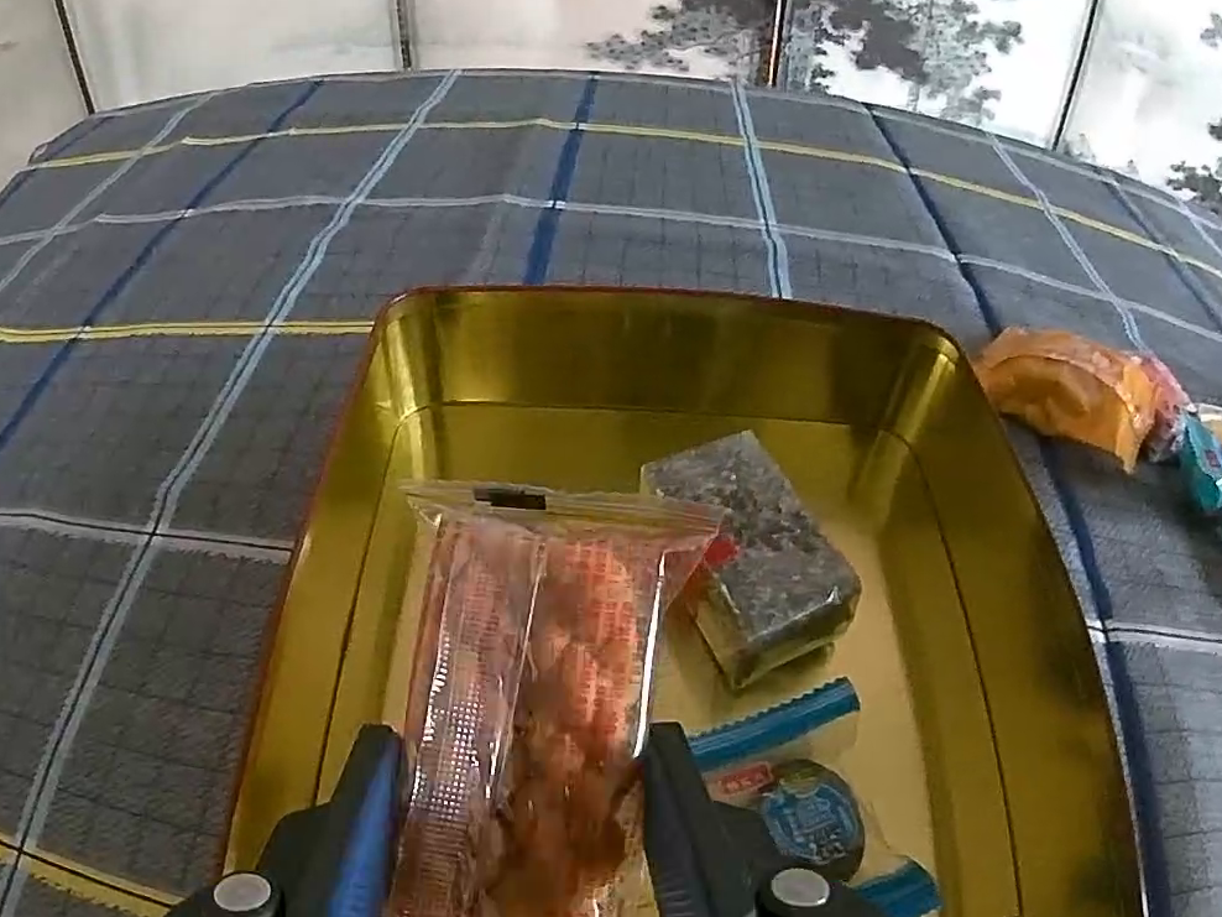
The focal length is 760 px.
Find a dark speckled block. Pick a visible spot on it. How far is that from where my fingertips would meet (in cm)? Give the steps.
Where the fingertips would meet: at (521, 751), depth ≈ 13.1 cm
Dark speckled block: at (756, 567), depth ≈ 17.9 cm
Ahead = object depth − fingertip depth = 17.9 − 13.1 = 4.8 cm
Right of the fingertips ≈ 5.7 cm
Down from the fingertips ≈ -3.1 cm
Total distance = √(ahead² + right² + down²) = √(4.8² + 5.7² + (-3.1)²) = 8.1 cm
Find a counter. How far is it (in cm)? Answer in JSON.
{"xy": [32, 517], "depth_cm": 23.4}
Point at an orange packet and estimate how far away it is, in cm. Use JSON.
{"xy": [1071, 381], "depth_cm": 22.5}
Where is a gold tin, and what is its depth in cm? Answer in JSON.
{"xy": [997, 456], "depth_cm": 17.6}
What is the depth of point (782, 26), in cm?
75.5
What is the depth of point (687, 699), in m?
0.188
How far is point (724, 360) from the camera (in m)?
0.229
